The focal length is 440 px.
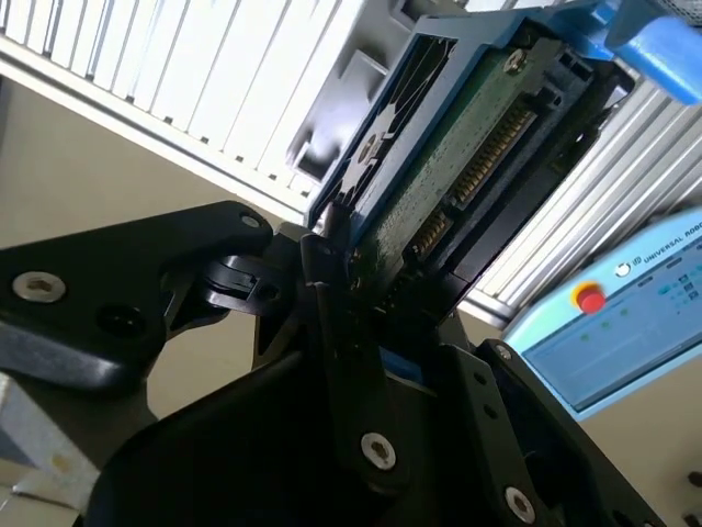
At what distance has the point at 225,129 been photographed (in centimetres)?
45.8

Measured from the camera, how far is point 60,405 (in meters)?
0.062

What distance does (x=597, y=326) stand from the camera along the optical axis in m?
0.543

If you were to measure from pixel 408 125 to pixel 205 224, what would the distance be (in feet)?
0.238

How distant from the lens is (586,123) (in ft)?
0.297

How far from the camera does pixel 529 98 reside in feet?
0.303

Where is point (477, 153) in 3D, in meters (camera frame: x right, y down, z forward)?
(0.030, -0.025, 0.100)

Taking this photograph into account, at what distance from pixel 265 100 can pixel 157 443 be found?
43.1 centimetres

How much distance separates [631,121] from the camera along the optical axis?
17.65 inches

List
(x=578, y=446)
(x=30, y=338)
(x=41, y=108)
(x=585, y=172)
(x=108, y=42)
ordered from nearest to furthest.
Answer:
(x=30, y=338) → (x=578, y=446) → (x=108, y=42) → (x=585, y=172) → (x=41, y=108)

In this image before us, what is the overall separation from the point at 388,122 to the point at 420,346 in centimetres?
8.6

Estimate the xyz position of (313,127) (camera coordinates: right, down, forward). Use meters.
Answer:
(-0.037, -0.138, 0.448)

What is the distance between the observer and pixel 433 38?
156mm

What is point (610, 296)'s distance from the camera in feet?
1.707

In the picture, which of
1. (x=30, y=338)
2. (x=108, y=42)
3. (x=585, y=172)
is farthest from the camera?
(x=585, y=172)

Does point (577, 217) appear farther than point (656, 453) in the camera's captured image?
No

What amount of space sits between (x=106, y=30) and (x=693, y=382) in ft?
7.507

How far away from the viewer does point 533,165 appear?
9.6 centimetres

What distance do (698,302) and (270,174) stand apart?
537mm

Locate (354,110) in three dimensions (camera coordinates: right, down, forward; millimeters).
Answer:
(6, -152, 436)

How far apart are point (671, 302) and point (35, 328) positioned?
0.640 metres

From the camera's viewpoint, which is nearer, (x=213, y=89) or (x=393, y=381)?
(x=393, y=381)

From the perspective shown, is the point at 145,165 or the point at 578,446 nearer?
the point at 578,446
